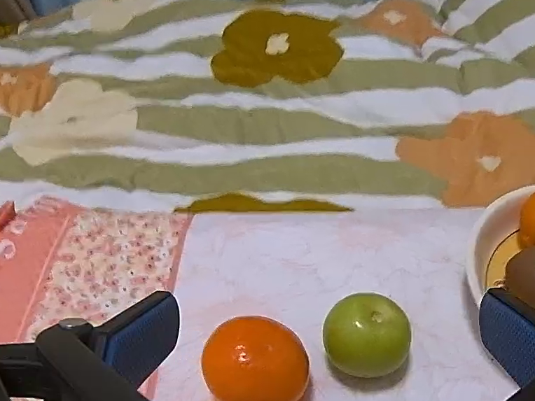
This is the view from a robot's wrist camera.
In a left-to-right scan of the image, is the green apple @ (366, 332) met after or before the midpoint?
Options: after | before
after
If I pad the canvas so the green apple ends up centred, which side needs no padding, right or left?
Options: left | right
left
